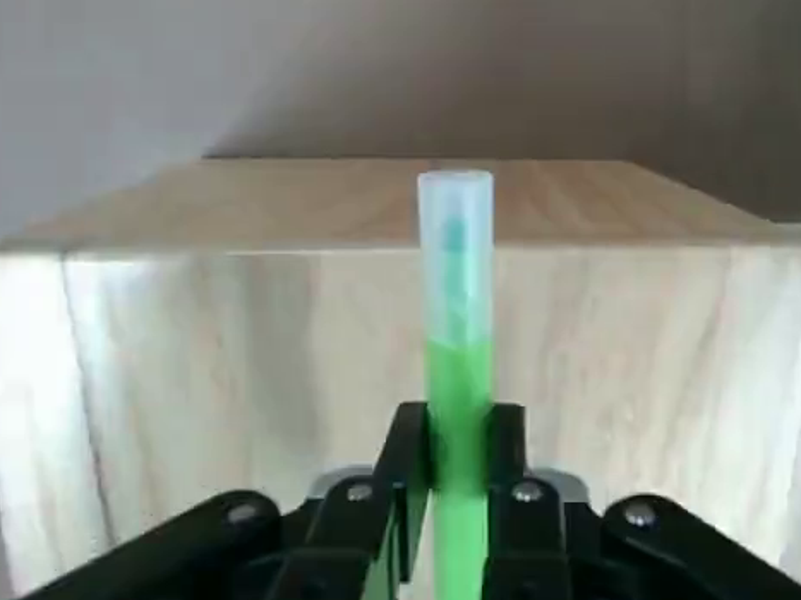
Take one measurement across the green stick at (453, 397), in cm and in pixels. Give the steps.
True span ≈ 1.4 cm
Edges: (426, 397), (491, 397)
Span in the image = 491 - 426 = 65 px
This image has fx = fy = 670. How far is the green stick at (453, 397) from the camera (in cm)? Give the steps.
Distance = focal length × true span / span in the image = 670 × 1.4 / 65 = 14.4 cm
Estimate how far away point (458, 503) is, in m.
0.14
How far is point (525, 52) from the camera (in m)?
0.39
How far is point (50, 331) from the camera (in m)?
0.19
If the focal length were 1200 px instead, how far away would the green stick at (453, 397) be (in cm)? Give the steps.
Distance = focal length × true span / span in the image = 1200 × 1.4 / 65 = 25.8 cm
